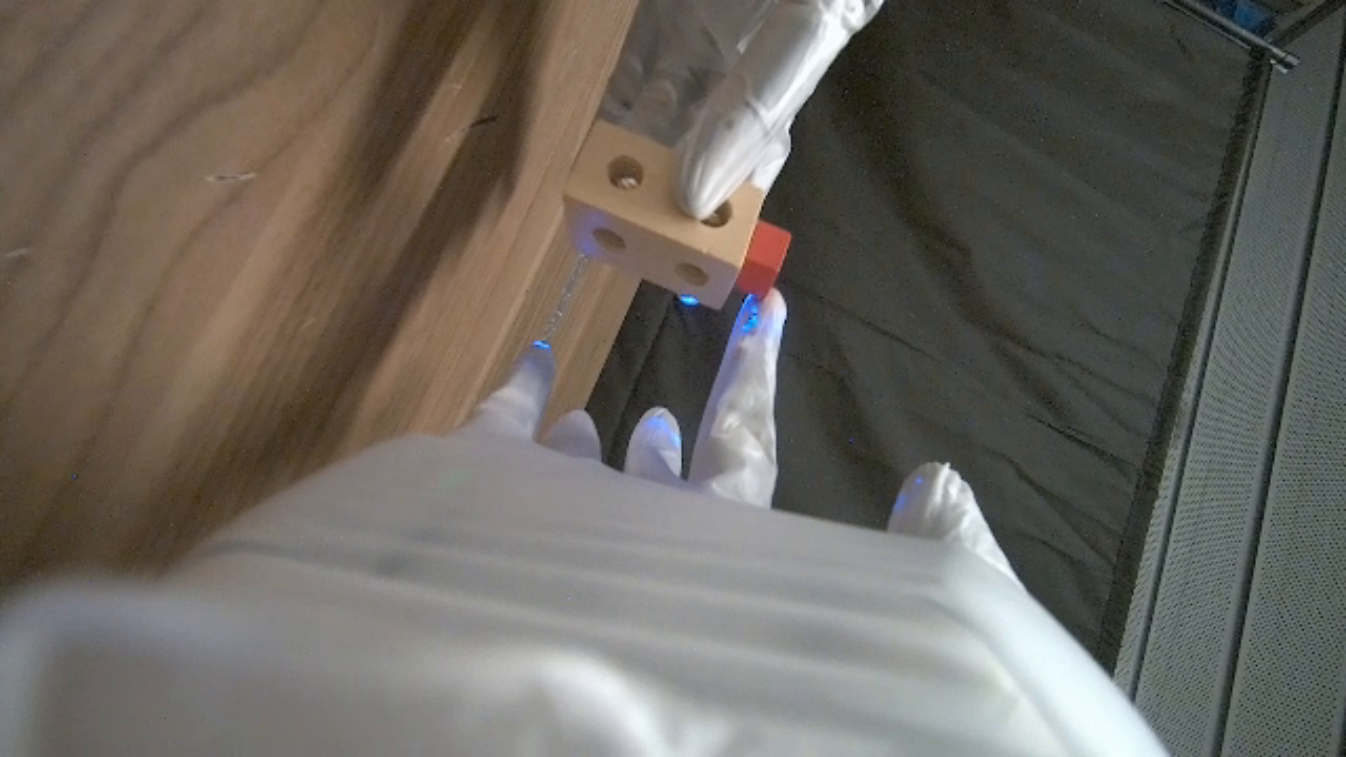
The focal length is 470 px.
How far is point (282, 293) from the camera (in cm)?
15.5
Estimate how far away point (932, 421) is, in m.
0.682
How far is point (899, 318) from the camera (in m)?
0.702
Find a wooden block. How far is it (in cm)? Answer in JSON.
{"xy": [634, 230], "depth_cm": 15.9}
